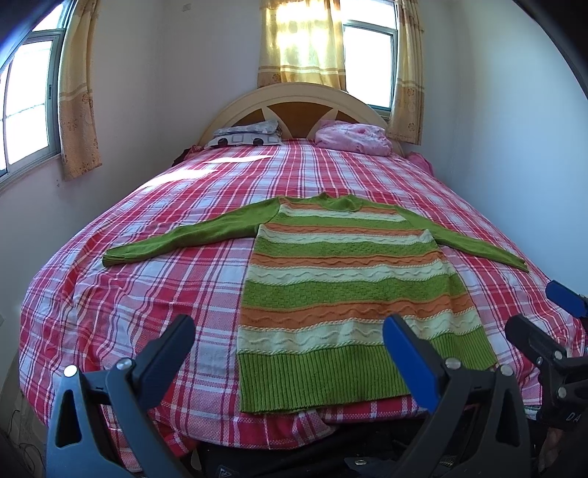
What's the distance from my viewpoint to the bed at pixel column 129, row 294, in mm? 316
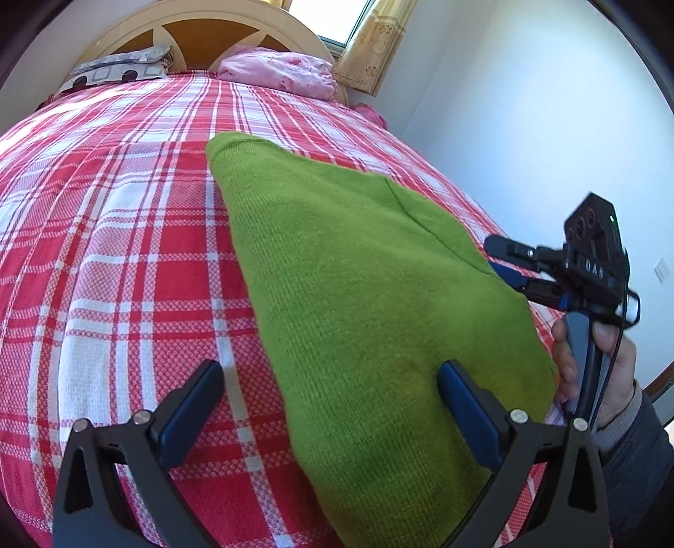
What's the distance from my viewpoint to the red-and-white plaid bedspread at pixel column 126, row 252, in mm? 128
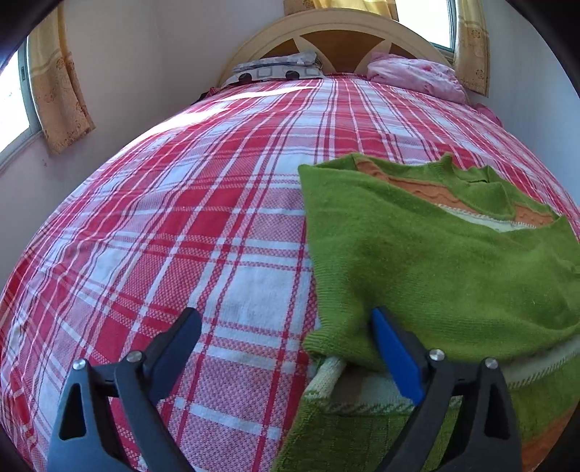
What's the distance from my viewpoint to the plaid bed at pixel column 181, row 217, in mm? 200
